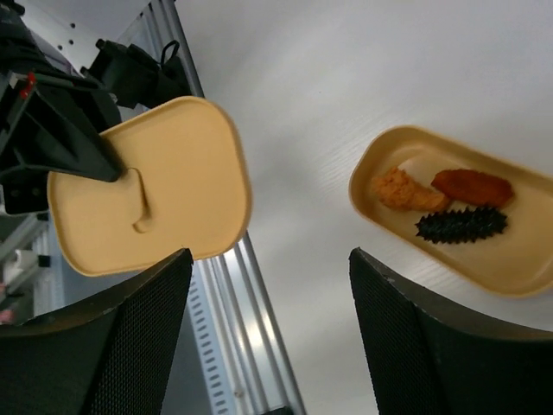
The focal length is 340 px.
**Advance the TCP 7 centimetres along its approach direction: would it remain short of the food seen at 469,186? Return a boolean.**
true

**Looking down from my wrist, is the food seen at 469,186 off to my left? Return a boolean.**
false

**How far is the lid from where the fingertips are in centimeters?**
9.3

